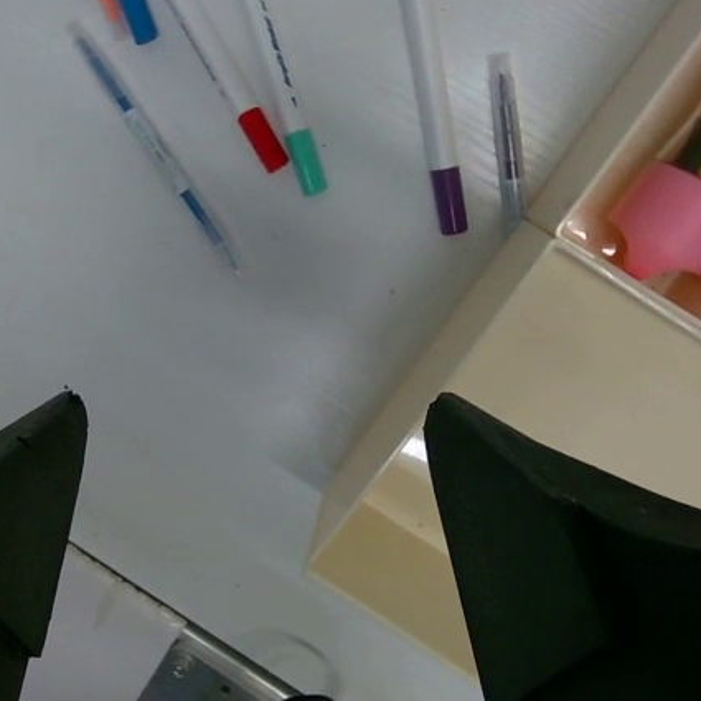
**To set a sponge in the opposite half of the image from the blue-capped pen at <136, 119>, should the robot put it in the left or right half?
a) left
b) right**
b

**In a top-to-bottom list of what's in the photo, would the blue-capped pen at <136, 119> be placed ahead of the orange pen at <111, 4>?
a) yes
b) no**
b

